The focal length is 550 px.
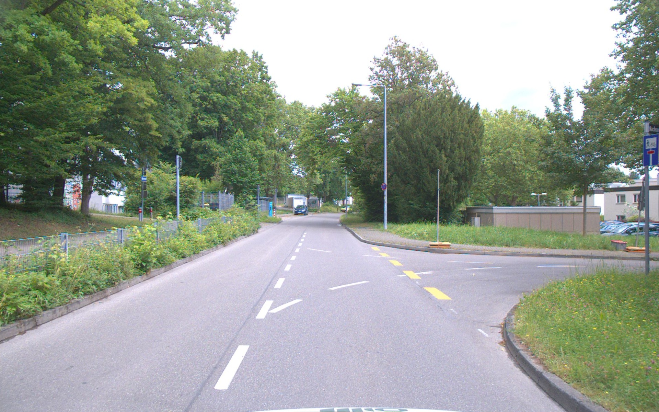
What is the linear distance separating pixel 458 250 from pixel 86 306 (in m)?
15.7

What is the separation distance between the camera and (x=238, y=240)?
79.0 ft

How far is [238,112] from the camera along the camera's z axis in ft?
227

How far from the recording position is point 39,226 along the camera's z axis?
22.6m

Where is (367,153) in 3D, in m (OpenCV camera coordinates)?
(2.94, -4.23, 49.81)

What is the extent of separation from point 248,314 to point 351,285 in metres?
3.62

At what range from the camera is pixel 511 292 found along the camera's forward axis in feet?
35.4

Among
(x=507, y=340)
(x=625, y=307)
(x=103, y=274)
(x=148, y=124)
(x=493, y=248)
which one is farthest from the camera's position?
(x=148, y=124)

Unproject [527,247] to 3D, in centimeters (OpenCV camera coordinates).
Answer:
(795, 176, 2293)

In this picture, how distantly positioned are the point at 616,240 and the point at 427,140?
1333 centimetres

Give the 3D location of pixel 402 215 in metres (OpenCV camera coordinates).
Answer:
(5.43, 0.99, 44.74)

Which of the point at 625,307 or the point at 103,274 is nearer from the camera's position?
the point at 625,307

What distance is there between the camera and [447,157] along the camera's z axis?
115 ft

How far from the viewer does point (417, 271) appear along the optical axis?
14184 mm

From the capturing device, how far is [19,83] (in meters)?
16.7

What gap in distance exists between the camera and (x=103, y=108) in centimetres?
2074

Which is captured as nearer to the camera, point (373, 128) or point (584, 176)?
point (584, 176)

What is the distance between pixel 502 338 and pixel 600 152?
22.6m

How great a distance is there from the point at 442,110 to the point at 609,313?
29831mm

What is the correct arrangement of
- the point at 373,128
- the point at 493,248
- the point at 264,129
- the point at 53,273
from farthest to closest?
the point at 264,129, the point at 373,128, the point at 493,248, the point at 53,273

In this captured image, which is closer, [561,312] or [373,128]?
[561,312]

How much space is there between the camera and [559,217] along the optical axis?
31.2 m

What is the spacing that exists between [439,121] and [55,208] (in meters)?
21.7
